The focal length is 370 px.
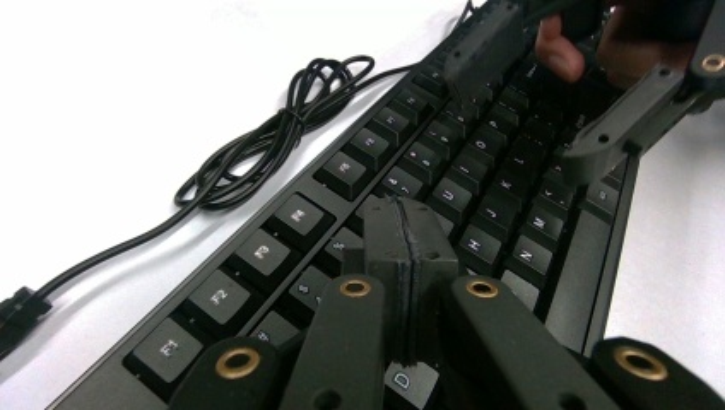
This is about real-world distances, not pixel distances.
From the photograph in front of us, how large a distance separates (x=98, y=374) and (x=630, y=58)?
0.732ft

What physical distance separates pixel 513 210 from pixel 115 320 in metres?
0.15

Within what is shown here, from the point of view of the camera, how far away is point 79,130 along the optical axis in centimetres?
16.6

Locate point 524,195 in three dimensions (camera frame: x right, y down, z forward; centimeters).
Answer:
(7.0, -0.4, 16.1)

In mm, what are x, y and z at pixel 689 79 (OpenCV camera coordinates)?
(107, -41, 120)

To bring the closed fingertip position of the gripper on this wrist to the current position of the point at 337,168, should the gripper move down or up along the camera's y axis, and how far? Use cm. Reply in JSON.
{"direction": "up", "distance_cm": 2.2}

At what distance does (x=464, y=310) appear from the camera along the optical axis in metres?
0.06

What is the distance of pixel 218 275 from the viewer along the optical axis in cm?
11.6

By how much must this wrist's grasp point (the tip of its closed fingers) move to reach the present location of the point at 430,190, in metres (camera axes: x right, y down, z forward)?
(0.019, -0.014, 0.045)

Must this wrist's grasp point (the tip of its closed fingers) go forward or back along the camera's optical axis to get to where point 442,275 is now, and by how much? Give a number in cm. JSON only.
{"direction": "back", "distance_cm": 4.1}

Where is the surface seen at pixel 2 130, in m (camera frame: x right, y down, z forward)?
(-0.155, -0.032, 0.159)

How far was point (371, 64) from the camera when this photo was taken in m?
0.20

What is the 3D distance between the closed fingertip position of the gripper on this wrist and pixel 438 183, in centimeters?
5.0

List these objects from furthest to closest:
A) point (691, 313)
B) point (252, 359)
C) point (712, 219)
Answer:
point (712, 219)
point (691, 313)
point (252, 359)

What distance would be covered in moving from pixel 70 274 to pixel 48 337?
0.02 m

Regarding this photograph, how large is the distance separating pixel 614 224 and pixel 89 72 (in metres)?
0.27

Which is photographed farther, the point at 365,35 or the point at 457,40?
the point at 365,35

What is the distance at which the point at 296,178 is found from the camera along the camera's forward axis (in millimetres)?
147

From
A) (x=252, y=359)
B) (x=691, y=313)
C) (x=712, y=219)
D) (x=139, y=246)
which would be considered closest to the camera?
(x=252, y=359)

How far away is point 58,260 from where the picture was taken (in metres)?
0.13

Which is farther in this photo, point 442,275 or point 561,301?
point 561,301

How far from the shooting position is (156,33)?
0.714 feet

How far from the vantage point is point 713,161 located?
0.23 meters

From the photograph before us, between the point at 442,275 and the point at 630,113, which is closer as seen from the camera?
the point at 442,275

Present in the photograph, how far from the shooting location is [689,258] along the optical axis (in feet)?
0.59

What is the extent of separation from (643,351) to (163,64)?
233mm

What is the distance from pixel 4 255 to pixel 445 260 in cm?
15.4
